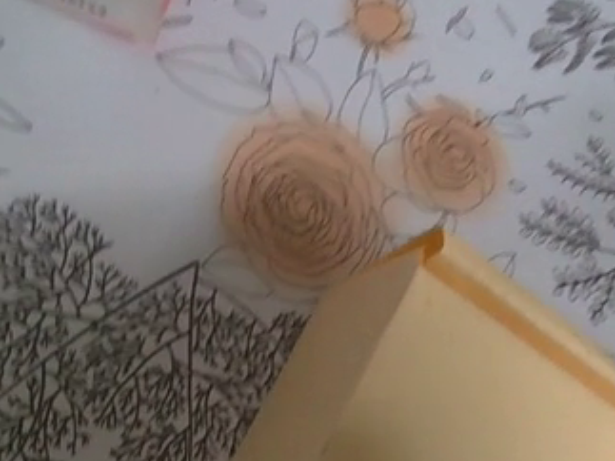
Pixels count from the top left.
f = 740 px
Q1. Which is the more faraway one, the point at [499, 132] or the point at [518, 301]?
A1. The point at [499, 132].

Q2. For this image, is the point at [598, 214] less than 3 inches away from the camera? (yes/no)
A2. No.

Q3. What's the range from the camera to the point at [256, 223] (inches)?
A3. 6.3 inches.

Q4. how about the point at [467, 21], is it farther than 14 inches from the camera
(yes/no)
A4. No.

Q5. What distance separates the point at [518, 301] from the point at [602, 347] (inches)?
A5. 2.9 inches.

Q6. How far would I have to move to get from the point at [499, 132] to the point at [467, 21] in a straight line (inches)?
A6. 1.2 inches.

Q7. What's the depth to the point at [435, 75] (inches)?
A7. 7.5 inches.

